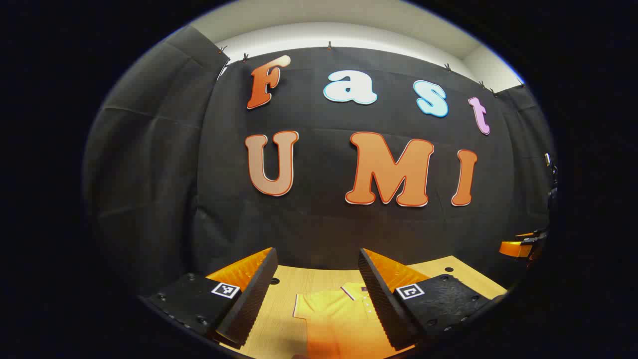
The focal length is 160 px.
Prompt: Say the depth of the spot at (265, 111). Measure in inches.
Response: Around 26 in.

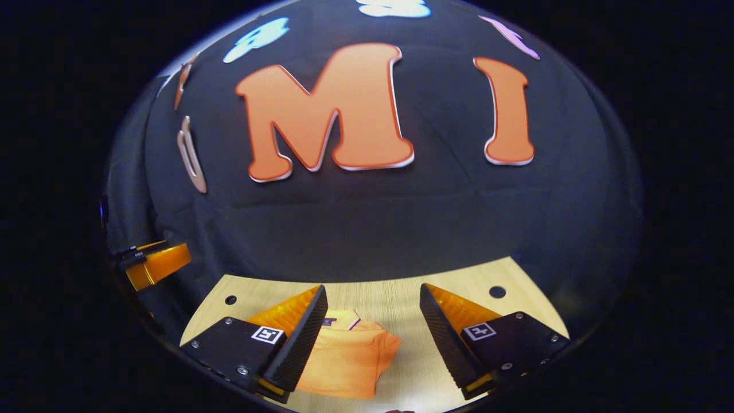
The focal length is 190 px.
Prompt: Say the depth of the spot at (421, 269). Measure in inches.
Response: Around 20 in.

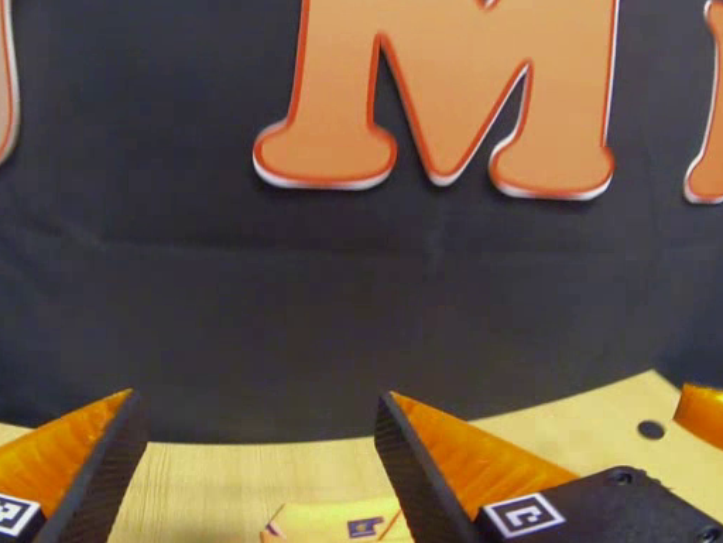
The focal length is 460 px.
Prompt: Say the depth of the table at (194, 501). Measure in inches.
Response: Around 18 in.

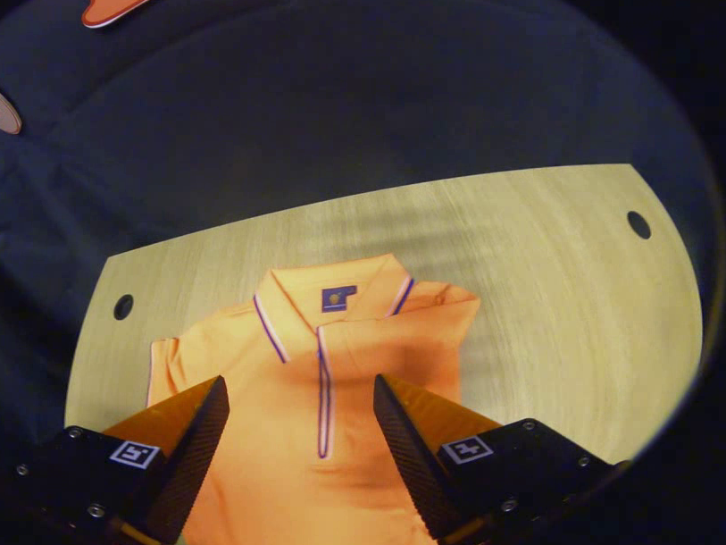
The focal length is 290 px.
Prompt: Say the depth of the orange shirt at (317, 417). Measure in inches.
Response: Around 9 in.

